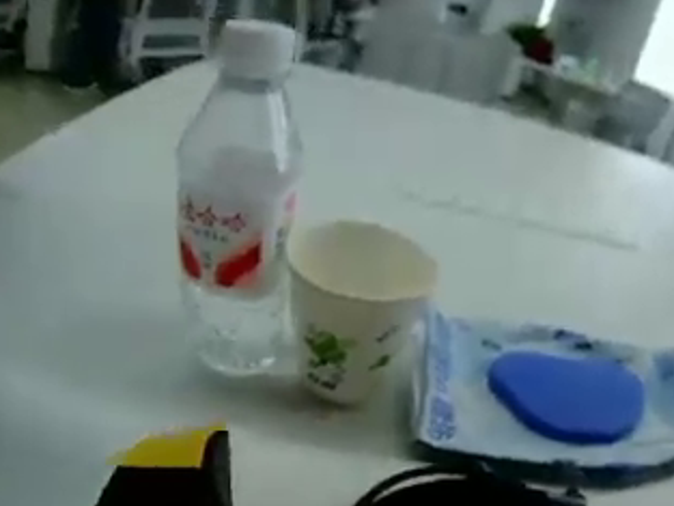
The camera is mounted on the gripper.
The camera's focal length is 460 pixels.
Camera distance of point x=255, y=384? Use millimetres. 248 mm
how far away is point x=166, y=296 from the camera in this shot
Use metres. 0.294 m
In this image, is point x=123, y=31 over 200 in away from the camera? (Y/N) N
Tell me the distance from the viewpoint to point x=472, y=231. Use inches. 17.5 in
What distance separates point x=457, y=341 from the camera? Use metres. 0.280 m
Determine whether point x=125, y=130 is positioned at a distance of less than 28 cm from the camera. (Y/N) N
